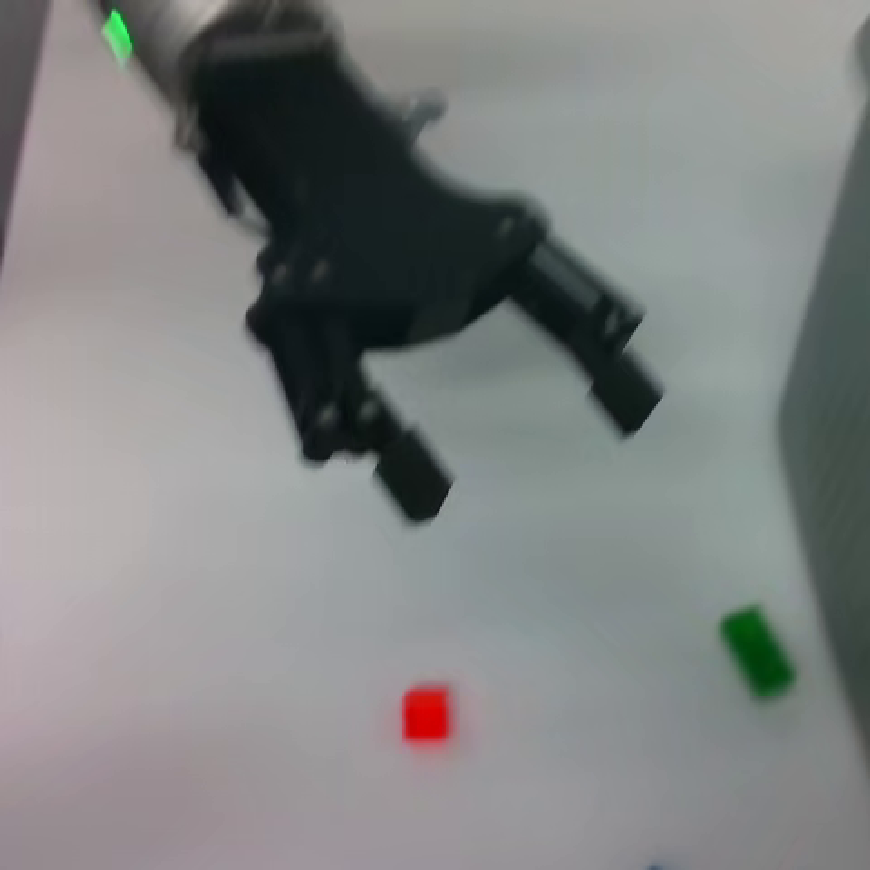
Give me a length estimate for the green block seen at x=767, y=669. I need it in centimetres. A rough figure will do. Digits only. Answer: 3
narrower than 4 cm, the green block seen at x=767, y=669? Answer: Yes
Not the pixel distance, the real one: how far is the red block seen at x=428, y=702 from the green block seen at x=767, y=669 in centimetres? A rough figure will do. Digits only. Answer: 12
